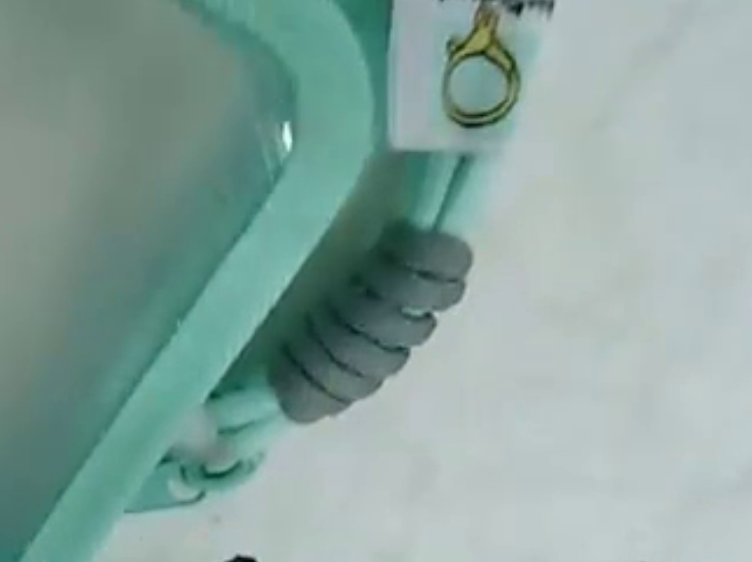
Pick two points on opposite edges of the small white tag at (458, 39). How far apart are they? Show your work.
Real size ≈ 2.1 cm
Opposite edges: (392, 33), (538, 47)
Apparent size = √((538 - 392)² + (47 - 33)²) = 147 px
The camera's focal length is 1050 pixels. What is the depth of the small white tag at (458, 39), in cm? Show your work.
Distance from the camera = focal length · real size / apparent size = 1050 · 2.1 / 147 = 15.0 cm
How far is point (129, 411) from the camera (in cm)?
17.0
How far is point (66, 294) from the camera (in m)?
0.175
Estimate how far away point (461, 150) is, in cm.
16.0
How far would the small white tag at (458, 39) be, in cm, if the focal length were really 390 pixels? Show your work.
Distance from the camera = focal length · real size / apparent size = 390 · 2.1 / 147 = 5.6 cm
